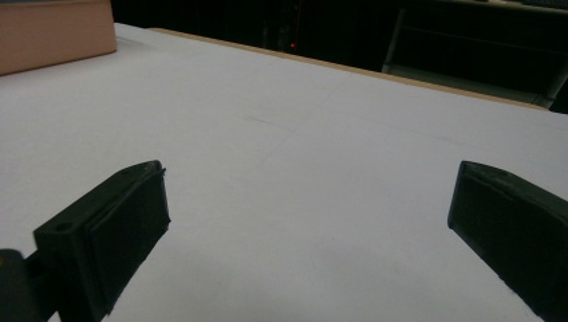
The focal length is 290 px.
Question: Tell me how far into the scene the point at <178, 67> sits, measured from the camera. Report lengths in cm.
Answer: Close to 40.6 centimeters.

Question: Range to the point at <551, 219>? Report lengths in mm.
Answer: 62 millimeters, roughly.

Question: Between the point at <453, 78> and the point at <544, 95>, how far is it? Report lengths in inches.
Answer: Roughly 15.3 inches in a straight line.

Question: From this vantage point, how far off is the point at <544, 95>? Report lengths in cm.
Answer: Estimated at 133.7 centimeters.

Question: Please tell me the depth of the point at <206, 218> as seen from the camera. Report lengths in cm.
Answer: It's 17.8 centimeters away.

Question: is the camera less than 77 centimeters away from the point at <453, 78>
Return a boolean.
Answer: False

